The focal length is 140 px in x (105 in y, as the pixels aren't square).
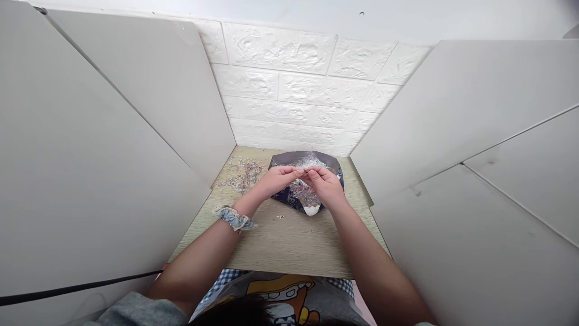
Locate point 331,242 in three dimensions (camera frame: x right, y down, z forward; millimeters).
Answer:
(89, 211, 289)

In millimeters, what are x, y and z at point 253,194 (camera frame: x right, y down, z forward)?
(-58, 70, 248)

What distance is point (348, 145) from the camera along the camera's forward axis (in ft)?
1.51

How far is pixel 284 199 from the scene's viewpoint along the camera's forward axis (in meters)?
0.34

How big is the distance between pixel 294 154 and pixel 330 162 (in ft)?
0.41

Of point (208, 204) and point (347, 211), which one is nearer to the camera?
point (347, 211)

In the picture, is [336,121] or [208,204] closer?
[208,204]

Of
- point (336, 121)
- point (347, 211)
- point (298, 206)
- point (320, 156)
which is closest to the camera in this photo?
point (347, 211)

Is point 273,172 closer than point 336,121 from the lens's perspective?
Yes

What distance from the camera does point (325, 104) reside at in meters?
0.35

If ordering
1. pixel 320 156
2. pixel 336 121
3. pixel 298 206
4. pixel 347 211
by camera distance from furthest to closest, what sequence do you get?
pixel 320 156
pixel 336 121
pixel 298 206
pixel 347 211

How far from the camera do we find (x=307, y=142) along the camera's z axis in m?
0.46

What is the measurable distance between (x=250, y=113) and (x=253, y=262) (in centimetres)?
43.1

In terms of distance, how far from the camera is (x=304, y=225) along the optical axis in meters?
0.31

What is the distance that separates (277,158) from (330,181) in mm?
203

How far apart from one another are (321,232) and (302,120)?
14.22 inches

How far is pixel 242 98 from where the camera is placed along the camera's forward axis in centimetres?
35.1

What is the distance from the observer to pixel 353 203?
37.0cm

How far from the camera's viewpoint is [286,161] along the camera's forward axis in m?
0.43

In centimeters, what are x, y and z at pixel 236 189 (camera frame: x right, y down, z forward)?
(-12.9, 8.6, 36.1)

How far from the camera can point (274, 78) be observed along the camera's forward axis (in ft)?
1.00

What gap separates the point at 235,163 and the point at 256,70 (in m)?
0.30

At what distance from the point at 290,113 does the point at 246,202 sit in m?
0.30
